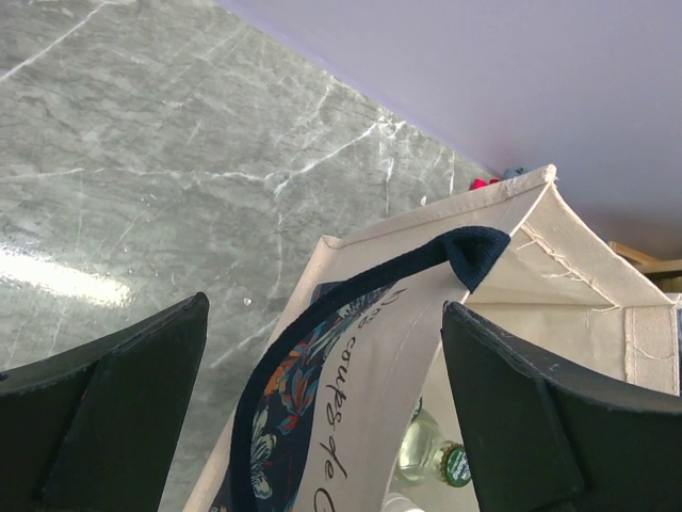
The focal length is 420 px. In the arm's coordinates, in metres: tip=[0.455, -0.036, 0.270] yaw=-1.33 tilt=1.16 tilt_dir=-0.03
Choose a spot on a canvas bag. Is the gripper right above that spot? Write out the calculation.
Canvas bag: pixel (557, 288)
Going straight down, the gripper lands at: (183, 327)
Gap right in the picture ≈ 0.201 m
Gap up in the picture ≈ 0.027 m
Picture right, in the arm's axes = (cos(yaw), sin(yaw)) = (cos(-1.33), sin(-1.33)) = (0.238, -0.971)
Picture up, in the arm's axes = (-sin(yaw), cos(yaw)) = (0.971, 0.238)
Move = gap right × picture right + gap up × picture up = 0.201 × (0.238, -0.971) + 0.027 × (0.971, 0.238) = (0.074, -0.189) m
New position = tip + move = (0.455, -0.036) + (0.074, -0.189) = (0.529, -0.225) m
Length of the move = √(0.074² + (-0.189)²) = 0.203 m
Lined up (within 0.02 m)? 0.203 ≥ 0.02, so no
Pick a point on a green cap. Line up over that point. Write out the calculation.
Green cap: pixel (455, 474)
Going straight down, the gripper lands at: (183, 327)
Gap right in the picture ≈ 0.150 m
Gap up in the picture ≈ -0.097 m
Picture right, in the arm's axes = (cos(yaw), sin(yaw)) = (cos(-1.33), sin(-1.33)) = (0.238, -0.971)
Picture up, in the arm's axes = (-sin(yaw), cos(yaw)) = (0.971, 0.238)
Move = gap right × picture right + gap up × picture up = 0.150 × (0.238, -0.971) + (-0.097) × (0.971, 0.238) = (-0.058, -0.169) m
New position = tip + move = (0.455, -0.036) + (-0.058, -0.169) = (0.397, -0.205) m
Length of the move = √((-0.058)² + (-0.169)²) = 0.179 m
Lined up before the move (within 0.02 m)? 0.179 ≥ 0.02, so no
